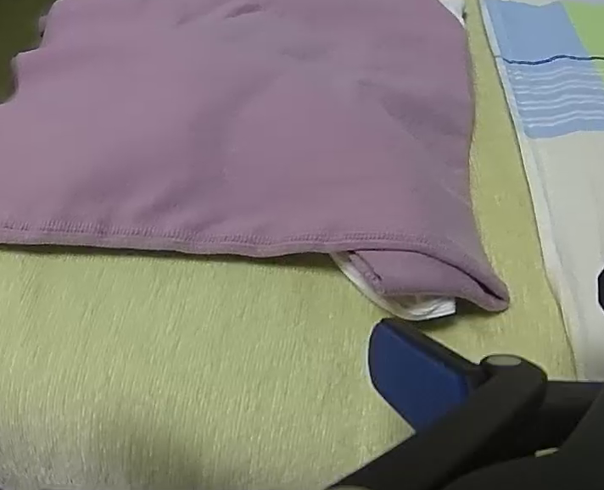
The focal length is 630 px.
Of the two, the surface at x=494, y=104 and the surface at x=501, y=338, the one nearest the camera is the surface at x=501, y=338.
Between the surface at x=567, y=55 and the surface at x=388, y=310, the more distant from the lens is the surface at x=567, y=55.
The range from the camera to the surface at x=402, y=475 is 7.3 centimetres.
Along the camera's viewing axis, the surface at x=19, y=235 is 24.6 centimetres out.
